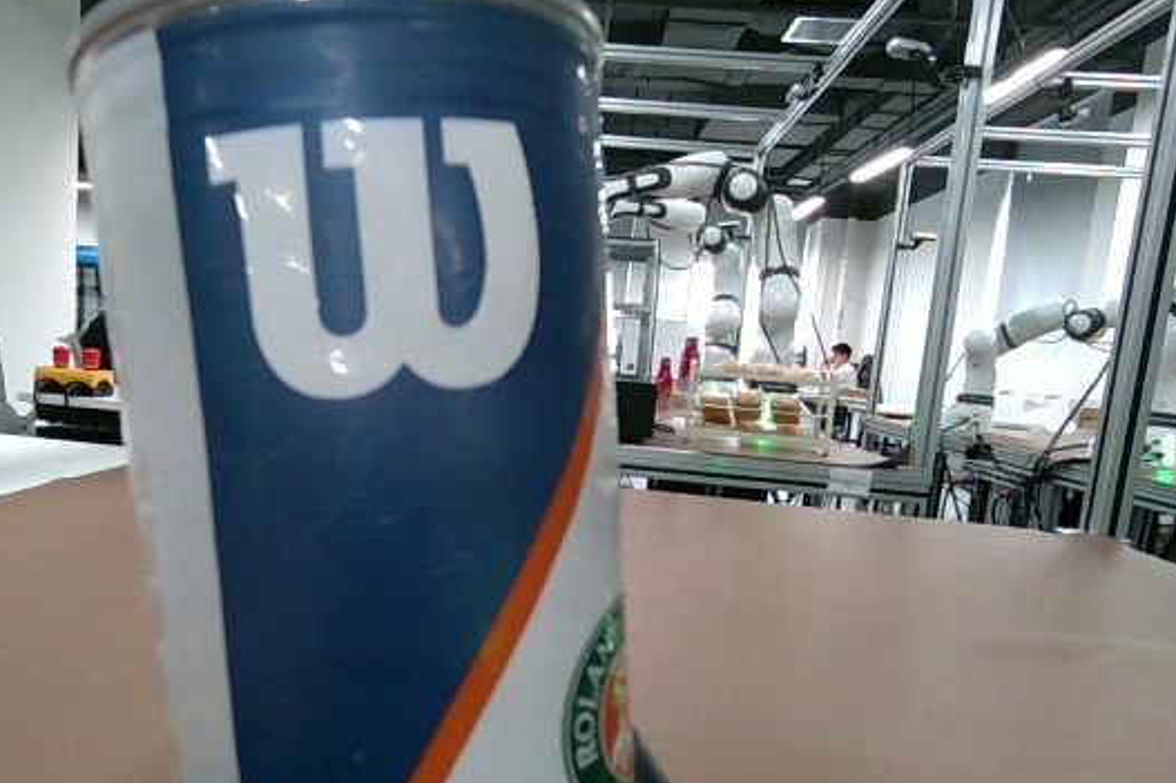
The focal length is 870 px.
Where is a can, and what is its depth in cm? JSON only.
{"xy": [344, 146], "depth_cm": 8.8}
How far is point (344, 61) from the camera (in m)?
0.09
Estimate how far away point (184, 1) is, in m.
0.09
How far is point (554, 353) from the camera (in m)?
0.10
